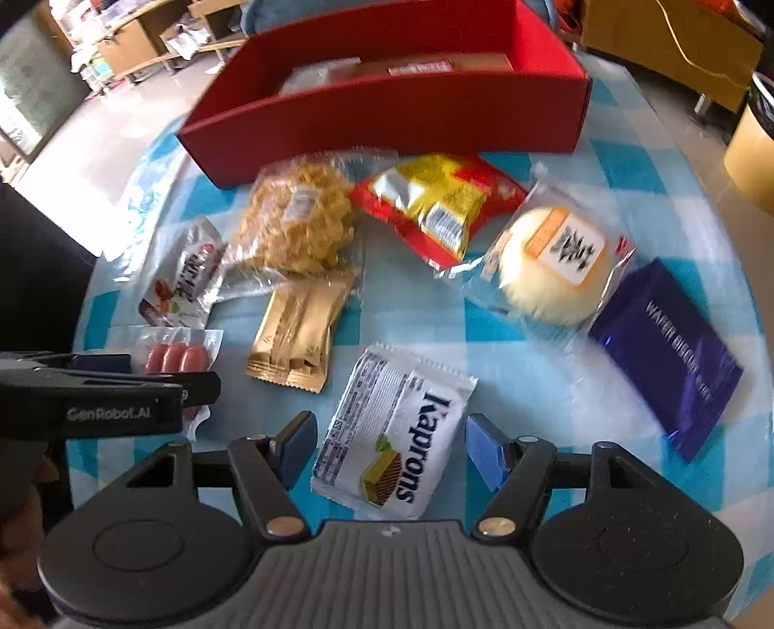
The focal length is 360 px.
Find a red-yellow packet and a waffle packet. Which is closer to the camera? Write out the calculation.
Red-yellow packet: pixel (436, 200), depth ≈ 17.7 cm
Waffle packet: pixel (382, 457), depth ≈ 14.2 cm
Depths: 14.2 < 17.7
Answer: waffle packet
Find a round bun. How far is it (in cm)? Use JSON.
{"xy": [533, 289], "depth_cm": 14.7}
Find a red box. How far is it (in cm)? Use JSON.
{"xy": [240, 127], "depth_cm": 19.6}
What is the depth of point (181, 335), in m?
0.202
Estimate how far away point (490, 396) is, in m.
0.170
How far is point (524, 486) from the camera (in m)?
0.069
